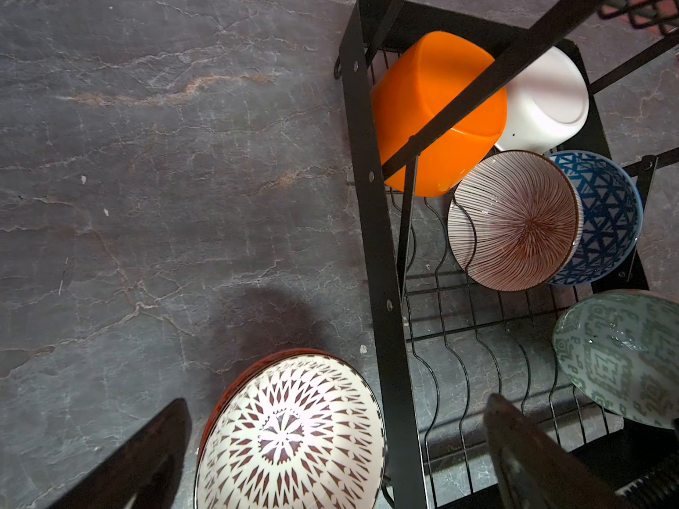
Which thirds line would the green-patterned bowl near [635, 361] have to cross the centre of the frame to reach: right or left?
left
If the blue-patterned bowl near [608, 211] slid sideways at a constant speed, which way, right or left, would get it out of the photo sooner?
right
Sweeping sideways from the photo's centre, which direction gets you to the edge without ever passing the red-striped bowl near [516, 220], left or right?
left
